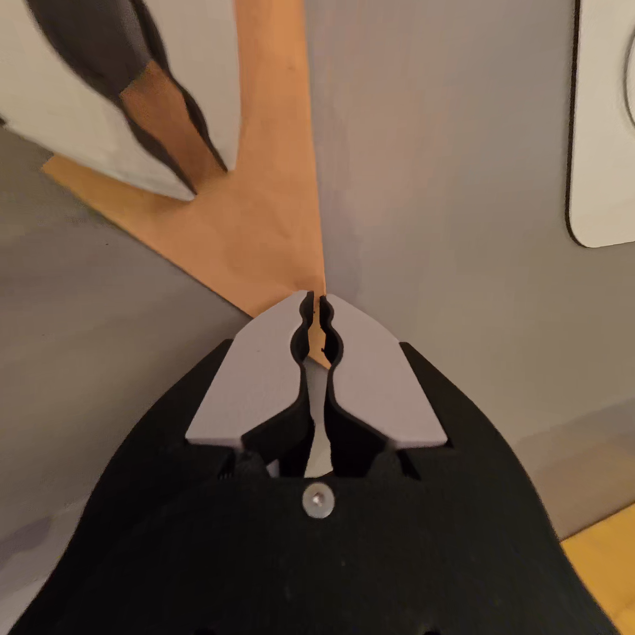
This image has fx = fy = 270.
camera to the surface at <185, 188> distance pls Looks like 110 millimetres.
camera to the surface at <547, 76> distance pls Looks like 169 millimetres.
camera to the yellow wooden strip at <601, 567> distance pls Looks like 221 millimetres.
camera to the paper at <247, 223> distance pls Looks like 131 millimetres.
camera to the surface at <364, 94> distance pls Looks like 138 millimetres.
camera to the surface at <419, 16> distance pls Looks like 140 millimetres.
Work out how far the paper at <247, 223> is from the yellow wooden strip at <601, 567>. approx 382 millimetres
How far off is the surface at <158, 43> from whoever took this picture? Approximately 74 millimetres.
